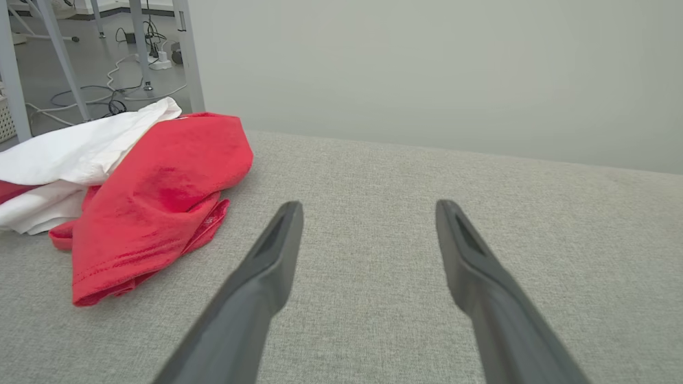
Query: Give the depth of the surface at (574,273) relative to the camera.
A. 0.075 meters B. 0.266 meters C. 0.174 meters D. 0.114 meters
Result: B.
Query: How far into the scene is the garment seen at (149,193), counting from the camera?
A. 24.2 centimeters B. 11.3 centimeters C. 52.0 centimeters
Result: A.
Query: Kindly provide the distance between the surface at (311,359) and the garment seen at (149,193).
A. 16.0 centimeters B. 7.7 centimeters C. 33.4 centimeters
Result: A.
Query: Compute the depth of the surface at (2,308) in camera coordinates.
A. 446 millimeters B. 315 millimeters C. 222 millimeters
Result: C.
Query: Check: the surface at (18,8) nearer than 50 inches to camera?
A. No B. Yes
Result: A.
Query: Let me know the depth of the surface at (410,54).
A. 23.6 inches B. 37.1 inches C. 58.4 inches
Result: A.
